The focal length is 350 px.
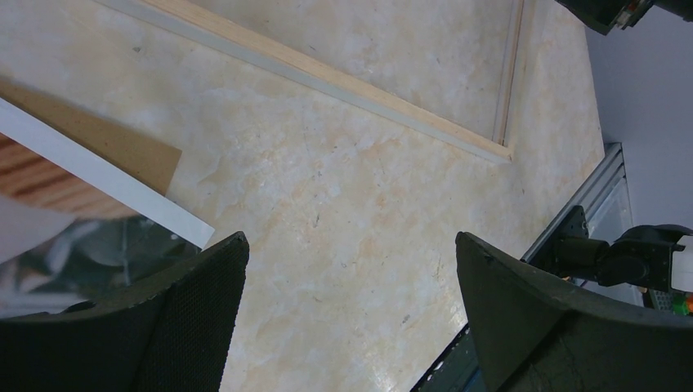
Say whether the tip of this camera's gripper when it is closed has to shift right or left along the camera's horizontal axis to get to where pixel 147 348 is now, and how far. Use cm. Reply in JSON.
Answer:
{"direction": "left", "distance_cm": 4.3}

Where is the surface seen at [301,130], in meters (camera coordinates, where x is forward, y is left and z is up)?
(0.292, 0.042, 0.055)

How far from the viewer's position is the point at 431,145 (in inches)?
15.15

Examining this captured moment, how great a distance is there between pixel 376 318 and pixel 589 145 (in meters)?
0.52

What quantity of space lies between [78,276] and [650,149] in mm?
875

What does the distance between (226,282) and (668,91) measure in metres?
0.78

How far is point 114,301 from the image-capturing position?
0.253 ft

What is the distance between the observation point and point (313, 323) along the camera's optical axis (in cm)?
31.0

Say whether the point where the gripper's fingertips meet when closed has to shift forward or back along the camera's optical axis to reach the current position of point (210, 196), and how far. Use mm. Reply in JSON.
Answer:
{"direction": "forward", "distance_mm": 105}

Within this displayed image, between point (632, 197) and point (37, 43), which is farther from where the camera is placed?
point (632, 197)

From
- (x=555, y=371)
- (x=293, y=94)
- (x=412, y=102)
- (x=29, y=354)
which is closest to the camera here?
(x=29, y=354)

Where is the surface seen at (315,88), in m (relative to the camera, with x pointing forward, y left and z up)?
(0.298, 0.031, 0.091)

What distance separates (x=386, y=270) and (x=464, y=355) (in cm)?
18.0

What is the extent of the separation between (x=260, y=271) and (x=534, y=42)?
0.48m

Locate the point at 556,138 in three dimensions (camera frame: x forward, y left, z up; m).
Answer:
(0.550, -0.321, 0.091)

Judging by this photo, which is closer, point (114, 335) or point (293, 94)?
point (114, 335)

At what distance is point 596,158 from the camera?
0.64 m

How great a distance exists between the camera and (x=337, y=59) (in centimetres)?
30.8

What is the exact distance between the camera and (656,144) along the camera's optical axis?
653 mm

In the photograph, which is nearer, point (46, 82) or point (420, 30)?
point (46, 82)

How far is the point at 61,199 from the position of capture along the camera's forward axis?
200 mm

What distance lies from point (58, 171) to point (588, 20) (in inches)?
20.87

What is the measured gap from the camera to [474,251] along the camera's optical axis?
4.98 inches

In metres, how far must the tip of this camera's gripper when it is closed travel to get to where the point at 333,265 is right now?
0.18

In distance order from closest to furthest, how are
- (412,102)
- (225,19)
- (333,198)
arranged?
(225,19) < (333,198) < (412,102)

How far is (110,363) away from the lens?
6.3 centimetres

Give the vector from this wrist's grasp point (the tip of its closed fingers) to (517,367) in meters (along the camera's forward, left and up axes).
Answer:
(-0.055, -0.045, -0.027)
